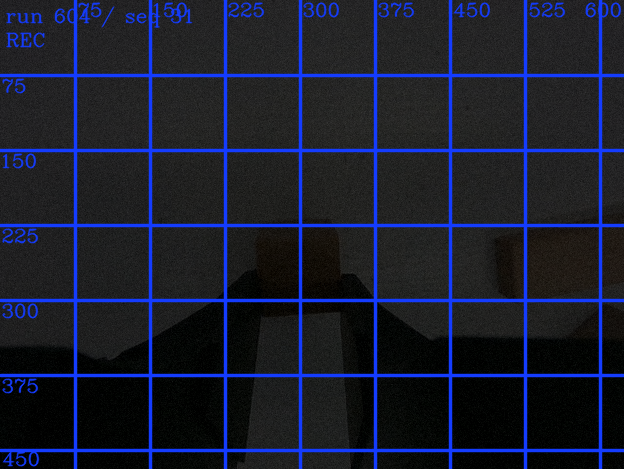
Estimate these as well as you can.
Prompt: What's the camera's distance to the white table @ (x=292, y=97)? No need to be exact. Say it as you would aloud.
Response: one hundred sixty-eight millimetres

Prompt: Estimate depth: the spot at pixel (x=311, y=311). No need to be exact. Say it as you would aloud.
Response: one hundred forty-three millimetres

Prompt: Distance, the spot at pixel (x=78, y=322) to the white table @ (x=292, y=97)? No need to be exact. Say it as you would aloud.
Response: one hundred forty-five millimetres

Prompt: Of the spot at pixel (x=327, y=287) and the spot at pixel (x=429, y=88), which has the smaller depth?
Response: the spot at pixel (x=327, y=287)

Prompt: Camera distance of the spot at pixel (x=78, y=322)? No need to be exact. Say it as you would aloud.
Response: one hundred seventy-nine millimetres

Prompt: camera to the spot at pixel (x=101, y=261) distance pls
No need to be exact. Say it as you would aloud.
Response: one hundred seventy-four millimetres

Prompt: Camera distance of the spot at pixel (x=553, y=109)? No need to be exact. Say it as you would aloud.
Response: one hundred seventy-nine millimetres

